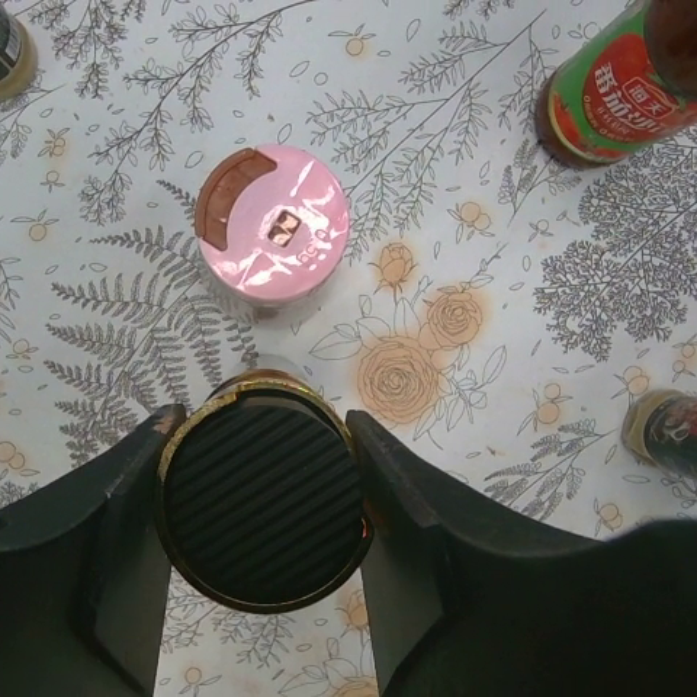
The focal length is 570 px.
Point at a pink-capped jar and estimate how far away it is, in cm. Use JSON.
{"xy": [273, 211], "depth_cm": 16.8}
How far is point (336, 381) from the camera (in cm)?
27.8
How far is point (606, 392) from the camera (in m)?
0.281
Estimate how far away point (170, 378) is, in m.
0.277
